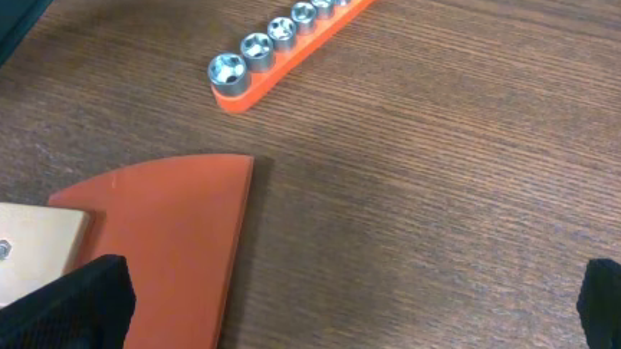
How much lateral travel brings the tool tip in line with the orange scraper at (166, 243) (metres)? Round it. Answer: Left 0.07 metres
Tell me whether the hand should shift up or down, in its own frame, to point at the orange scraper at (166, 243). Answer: Down
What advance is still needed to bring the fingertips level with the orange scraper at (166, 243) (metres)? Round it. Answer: 0.06 metres
